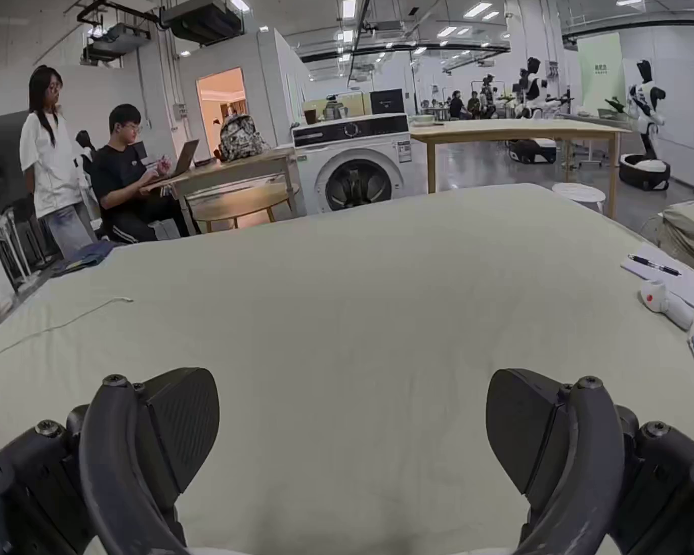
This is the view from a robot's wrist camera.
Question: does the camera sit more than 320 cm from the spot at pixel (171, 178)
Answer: No

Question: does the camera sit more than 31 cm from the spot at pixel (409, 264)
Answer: Yes

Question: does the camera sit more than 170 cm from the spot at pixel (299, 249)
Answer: No

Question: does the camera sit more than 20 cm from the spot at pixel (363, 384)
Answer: Yes

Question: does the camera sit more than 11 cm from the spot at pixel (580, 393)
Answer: No

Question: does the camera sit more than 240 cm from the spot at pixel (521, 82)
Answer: Yes

